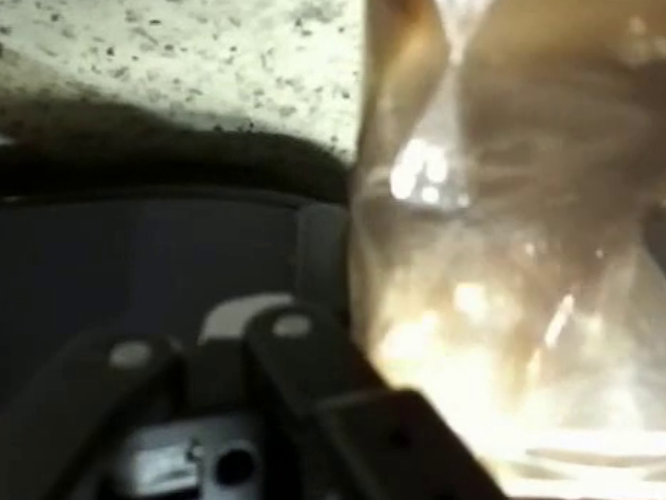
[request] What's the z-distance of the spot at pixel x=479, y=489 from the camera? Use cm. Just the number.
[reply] 9.1
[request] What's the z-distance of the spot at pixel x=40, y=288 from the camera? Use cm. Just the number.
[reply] 25.7
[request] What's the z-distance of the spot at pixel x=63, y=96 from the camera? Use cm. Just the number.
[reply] 26.4
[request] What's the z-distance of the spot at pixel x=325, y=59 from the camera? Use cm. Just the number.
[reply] 25.9
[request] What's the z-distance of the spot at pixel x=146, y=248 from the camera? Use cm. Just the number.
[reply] 26.3
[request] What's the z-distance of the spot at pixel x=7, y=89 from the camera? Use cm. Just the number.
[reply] 25.7
